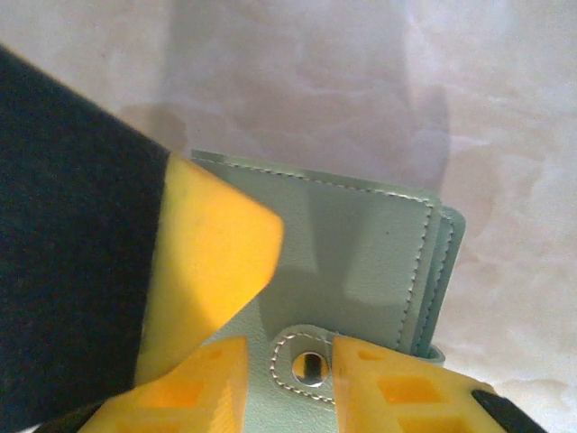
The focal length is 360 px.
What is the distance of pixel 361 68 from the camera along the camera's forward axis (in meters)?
0.105

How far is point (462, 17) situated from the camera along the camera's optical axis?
100 mm

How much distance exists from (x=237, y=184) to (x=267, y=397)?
6.1 centimetres

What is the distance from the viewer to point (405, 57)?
103mm

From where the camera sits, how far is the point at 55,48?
0.378 feet

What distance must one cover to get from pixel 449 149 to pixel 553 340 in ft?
0.221

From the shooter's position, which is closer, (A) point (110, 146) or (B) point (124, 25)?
(A) point (110, 146)

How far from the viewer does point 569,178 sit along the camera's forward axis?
0.333ft

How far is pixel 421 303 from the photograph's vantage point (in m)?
0.092

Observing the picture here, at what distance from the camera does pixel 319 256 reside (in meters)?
0.095

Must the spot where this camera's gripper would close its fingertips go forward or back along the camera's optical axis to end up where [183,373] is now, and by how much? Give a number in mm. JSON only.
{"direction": "back", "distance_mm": 22}

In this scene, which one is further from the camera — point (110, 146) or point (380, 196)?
point (380, 196)

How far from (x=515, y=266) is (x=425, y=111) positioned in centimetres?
5.4

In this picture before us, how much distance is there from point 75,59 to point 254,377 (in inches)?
4.54

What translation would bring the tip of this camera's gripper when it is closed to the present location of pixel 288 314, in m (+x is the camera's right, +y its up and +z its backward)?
(-0.001, 0.010, -0.004)

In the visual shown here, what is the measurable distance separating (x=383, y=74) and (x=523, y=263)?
0.232ft

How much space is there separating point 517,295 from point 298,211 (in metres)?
0.073

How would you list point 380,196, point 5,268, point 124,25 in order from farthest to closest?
point 124,25 > point 380,196 > point 5,268

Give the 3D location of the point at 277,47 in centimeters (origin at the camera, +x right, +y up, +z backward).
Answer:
(-0.3, 5.2, -10.7)

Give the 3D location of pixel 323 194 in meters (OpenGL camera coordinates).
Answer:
(0.009, 0.007, -0.094)

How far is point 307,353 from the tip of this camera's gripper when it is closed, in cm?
0.5

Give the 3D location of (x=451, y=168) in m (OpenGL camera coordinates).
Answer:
(0.048, 0.016, -0.105)

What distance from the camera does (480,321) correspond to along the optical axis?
110 millimetres

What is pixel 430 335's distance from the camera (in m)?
0.097

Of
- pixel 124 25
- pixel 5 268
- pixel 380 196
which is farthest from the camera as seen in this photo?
pixel 124 25

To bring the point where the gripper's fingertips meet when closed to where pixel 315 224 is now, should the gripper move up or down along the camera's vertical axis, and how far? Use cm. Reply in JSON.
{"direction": "up", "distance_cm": 3.4}
